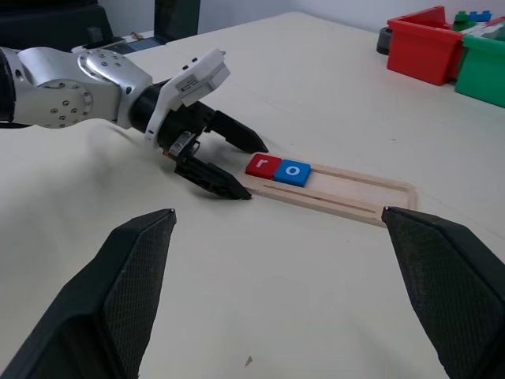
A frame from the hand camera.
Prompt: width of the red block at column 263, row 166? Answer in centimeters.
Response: About 3.0 cm

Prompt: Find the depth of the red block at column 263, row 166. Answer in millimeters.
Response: About 330 mm

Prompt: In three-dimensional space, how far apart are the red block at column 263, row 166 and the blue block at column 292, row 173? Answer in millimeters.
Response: About 31 mm

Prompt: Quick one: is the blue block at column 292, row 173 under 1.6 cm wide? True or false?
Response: False

